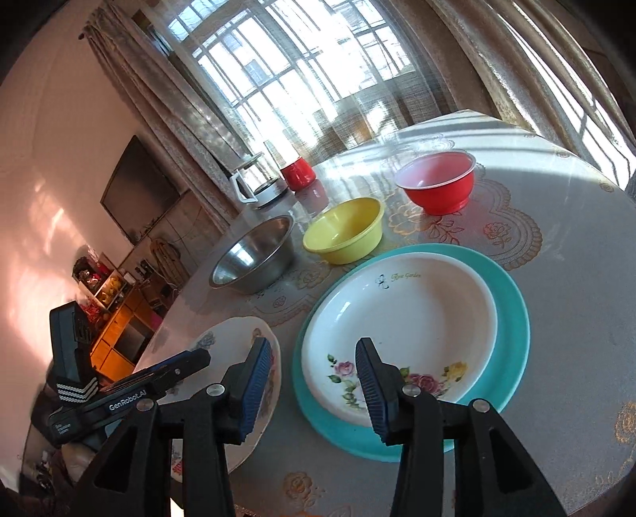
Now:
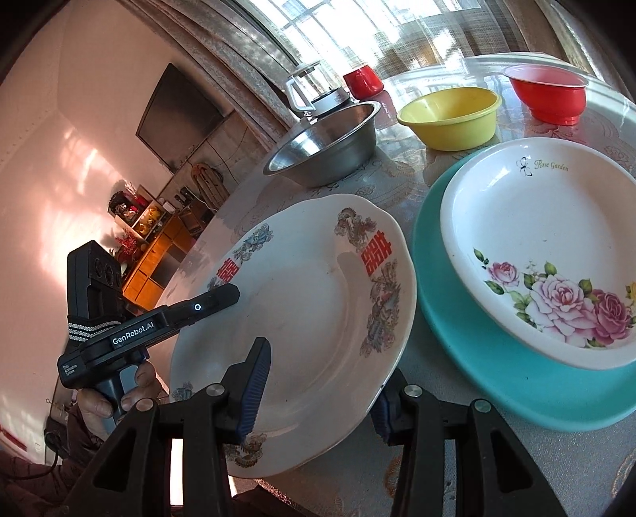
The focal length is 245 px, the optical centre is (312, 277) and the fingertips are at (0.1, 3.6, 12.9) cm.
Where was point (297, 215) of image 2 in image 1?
[229, 328]
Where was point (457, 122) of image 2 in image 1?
[341, 246]
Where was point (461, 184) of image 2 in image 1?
[325, 308]
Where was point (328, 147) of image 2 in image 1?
[250, 270]
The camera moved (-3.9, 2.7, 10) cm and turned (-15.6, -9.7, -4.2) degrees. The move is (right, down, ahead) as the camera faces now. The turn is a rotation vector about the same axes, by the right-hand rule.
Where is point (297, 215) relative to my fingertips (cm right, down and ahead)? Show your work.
Same point in image 1: (229, 328)
Lens distortion: too large to triangulate
Estimated depth ≈ 19.9 cm
Right of the camera ≈ -1.2 cm
Down from the camera ≈ -5.2 cm
Offset = (right, down, depth) - fingertips = (-1.2, -5.2, 19.9) - (0.1, 3.6, 12.9) = (-1.3, -8.8, 7.0) cm
Between the fingers? no
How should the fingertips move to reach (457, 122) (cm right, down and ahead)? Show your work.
Same point in image 1: (341, 246)
Lens distortion: too large to triangulate
Estimated depth ≈ 14.8 cm
Right of the camera ≈ 12.2 cm
Down from the camera ≈ -13.1 cm
Offset = (right, down, depth) - fingertips = (12.2, -13.1, 14.8) - (0.1, 3.6, 12.9) = (12.1, -16.7, 1.9) cm
Between the fingers? no
